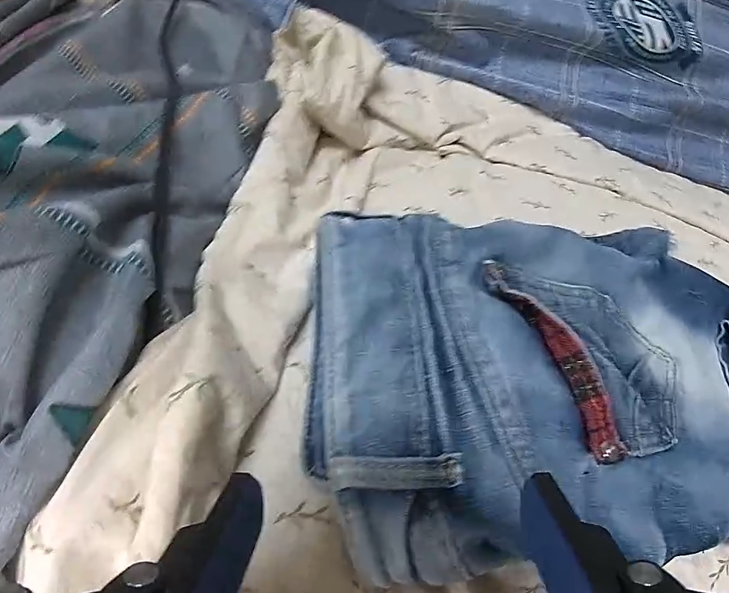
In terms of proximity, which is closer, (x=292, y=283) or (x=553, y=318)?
(x=553, y=318)

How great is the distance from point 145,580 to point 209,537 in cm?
1.7

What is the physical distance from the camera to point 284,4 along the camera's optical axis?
0.421 meters

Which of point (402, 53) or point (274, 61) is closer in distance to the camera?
point (274, 61)

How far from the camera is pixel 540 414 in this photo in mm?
190

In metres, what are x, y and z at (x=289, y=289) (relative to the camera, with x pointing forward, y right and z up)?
(0.276, -0.044, 0.005)

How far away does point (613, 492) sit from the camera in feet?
0.560

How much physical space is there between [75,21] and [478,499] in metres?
0.434

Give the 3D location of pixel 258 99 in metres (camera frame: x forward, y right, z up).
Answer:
(0.329, -0.080, 0.149)

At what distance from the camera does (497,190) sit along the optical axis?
390mm

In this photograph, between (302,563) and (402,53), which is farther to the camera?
(402,53)

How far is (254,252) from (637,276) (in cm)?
24.9

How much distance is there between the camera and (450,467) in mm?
174

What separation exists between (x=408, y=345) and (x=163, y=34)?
1.090ft

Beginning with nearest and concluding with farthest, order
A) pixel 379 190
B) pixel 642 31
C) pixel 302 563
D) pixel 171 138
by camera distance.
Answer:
pixel 302 563
pixel 171 138
pixel 379 190
pixel 642 31

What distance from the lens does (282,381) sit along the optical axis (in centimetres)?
23.7

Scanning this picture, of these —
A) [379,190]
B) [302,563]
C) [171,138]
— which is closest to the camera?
[302,563]

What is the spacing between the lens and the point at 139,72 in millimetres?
284

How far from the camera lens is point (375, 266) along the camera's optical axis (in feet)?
0.767

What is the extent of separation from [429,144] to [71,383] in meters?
0.360

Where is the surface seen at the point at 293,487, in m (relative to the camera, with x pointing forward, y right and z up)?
(0.199, -0.033, -0.085)

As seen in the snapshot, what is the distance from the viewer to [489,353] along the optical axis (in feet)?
0.677

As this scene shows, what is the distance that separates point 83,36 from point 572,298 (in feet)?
1.257
